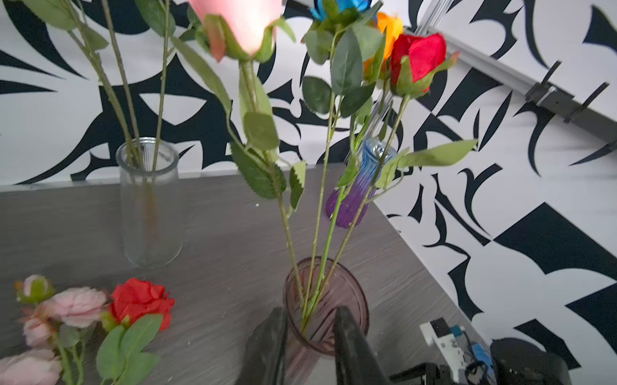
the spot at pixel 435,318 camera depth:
0.56 meters
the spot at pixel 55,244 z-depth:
0.38 meters
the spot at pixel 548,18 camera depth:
0.47 meters
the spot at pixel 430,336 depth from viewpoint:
0.41 meters
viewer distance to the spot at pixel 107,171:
0.50 meters
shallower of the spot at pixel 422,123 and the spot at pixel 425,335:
the spot at pixel 425,335
